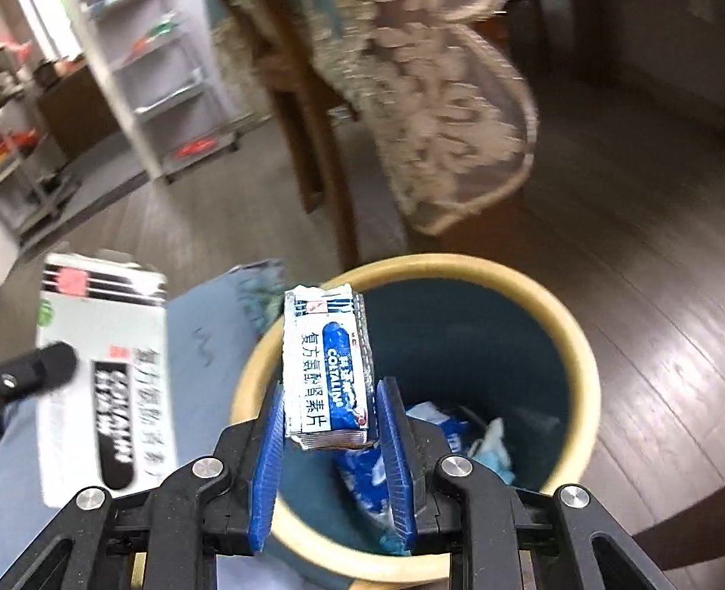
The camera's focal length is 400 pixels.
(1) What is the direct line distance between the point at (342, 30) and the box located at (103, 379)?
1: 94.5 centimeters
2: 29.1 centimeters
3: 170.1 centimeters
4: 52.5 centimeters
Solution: 2: 29.1 centimeters
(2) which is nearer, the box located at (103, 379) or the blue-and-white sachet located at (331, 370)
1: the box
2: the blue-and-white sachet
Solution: 2: the blue-and-white sachet
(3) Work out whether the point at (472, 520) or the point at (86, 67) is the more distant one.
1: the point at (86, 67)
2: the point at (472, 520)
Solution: 1: the point at (86, 67)
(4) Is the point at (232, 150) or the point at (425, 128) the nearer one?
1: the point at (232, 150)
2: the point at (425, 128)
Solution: 2: the point at (425, 128)
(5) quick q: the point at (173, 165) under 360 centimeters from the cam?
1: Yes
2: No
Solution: 1: Yes
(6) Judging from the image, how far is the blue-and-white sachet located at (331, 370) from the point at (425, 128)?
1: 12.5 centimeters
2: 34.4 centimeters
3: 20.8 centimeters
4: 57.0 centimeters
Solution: 3: 20.8 centimeters
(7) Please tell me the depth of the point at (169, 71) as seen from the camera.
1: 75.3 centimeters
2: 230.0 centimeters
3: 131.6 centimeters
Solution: 3: 131.6 centimeters
